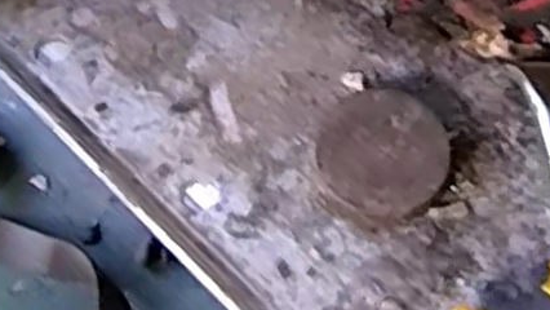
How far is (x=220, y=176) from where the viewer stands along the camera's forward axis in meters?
0.63

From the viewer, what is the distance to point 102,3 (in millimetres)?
689

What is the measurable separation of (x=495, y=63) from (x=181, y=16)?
0.698 ft

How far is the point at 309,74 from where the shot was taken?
2.166 feet

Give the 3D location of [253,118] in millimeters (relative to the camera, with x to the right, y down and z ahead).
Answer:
(-14, -24, 649)

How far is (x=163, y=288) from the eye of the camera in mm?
1152

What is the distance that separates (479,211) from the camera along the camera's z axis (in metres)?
0.62

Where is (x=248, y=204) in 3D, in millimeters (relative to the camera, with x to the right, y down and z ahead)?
(-16, 30, 624)

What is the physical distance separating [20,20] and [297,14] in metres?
0.19

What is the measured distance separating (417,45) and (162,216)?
21.9 cm

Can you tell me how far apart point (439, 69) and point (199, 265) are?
8.46 inches

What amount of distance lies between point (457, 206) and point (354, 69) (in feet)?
0.37

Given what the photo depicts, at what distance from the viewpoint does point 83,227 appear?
117.6cm

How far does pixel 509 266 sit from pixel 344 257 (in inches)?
3.86

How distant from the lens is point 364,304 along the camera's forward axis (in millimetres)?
596

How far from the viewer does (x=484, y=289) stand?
598mm

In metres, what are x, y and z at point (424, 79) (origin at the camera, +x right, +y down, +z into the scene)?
(0.098, -0.050, 0.659)

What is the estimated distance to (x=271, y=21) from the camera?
2.229ft
